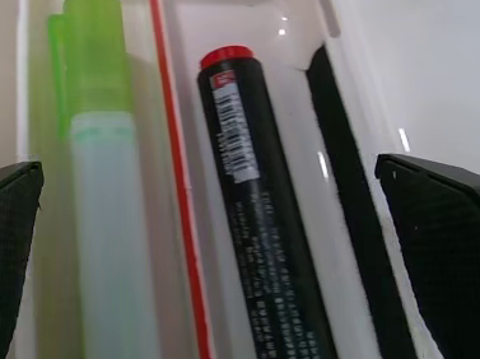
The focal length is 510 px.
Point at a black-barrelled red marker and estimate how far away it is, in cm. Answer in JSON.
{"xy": [255, 231], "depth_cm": 12.0}
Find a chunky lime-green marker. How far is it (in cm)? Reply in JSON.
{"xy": [105, 243], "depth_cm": 10.8}
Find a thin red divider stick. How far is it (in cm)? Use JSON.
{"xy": [186, 225], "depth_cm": 12.5}
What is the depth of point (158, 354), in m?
0.104
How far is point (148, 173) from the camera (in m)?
0.140
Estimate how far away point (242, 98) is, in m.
0.131
